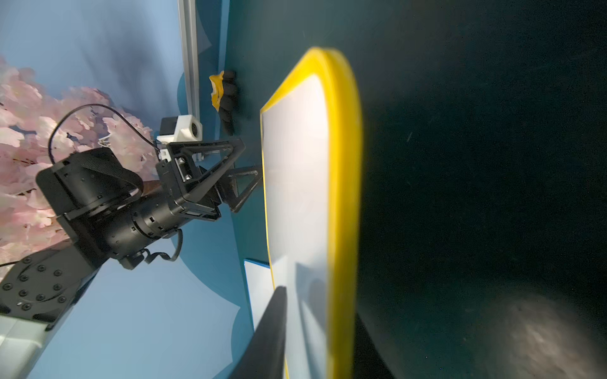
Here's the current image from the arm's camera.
Q1. From where the camera sits, does point <72, 36> lie nearer than point <152, 100>? Reply YES or NO.
A1. YES

Q2. Depth of point <146, 304> from the viewer in inches? Don't use digits.
A2. twenty-four inches

Q3. Next, the distance between point <72, 36> and point <217, 198>. In inches, please. Don't use digits.
A3. eighteen inches

Q4. What is the depth value of point <217, 198> in inches? Don't use digits.
A4. twelve inches

Q5. Which is the far one, point <515, 135> or point <411, 200>?
A5. point <411, 200>

